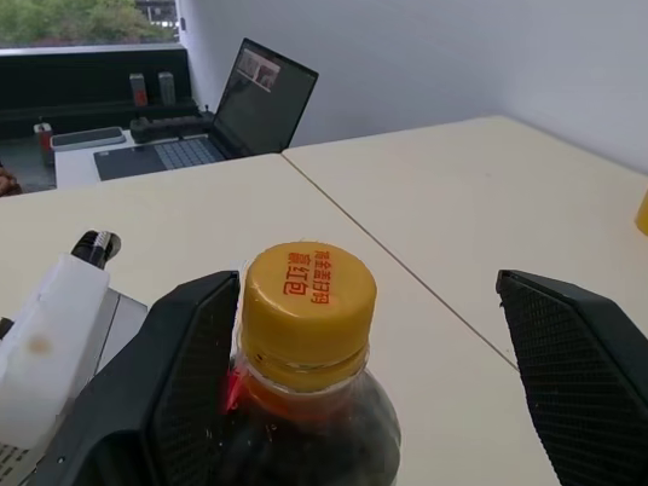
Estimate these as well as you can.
Prompt: I wonder if the yellow cap @ (306, 302) is further away from the camera than the surface at (178, 369). (yes/no)
Response: yes

Prompt: I wonder if the surface at (568, 389) is further away from the camera than the surface at (555, 140). (yes/no)
Response: no

Prompt: I wonder if the surface at (389, 256) is further away from the camera than the surface at (306, 290). (yes/no)
Response: yes

Prompt: Guess how far the surface at (247, 406) is from the lens. Use cm.
Response: 10.4 centimetres

Prompt: The yellow cap @ (306, 302) is how far from the surface at (247, 406), in cm?
Response: 3.2 centimetres

